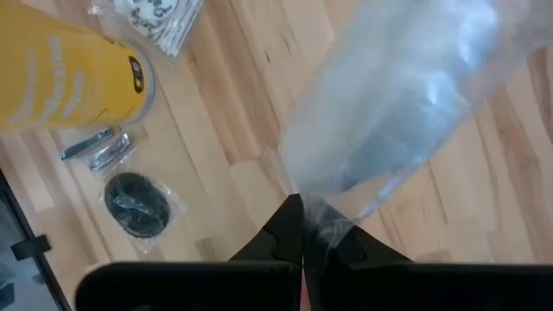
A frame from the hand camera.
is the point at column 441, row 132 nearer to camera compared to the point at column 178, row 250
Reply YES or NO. YES
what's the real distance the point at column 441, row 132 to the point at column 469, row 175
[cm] about 6.2 centimeters
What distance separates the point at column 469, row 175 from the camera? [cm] about 32.5 centimeters
